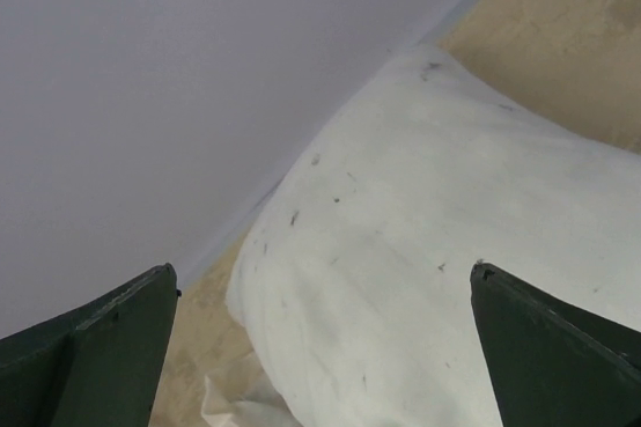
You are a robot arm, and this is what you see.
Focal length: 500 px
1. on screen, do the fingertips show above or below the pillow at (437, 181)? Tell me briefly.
The fingertips appear below the pillow at (437, 181) in the image.
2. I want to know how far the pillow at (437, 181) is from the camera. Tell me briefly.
Its depth is about 0.337 metres.
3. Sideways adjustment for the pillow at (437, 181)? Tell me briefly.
0.074 metres right, approximately.
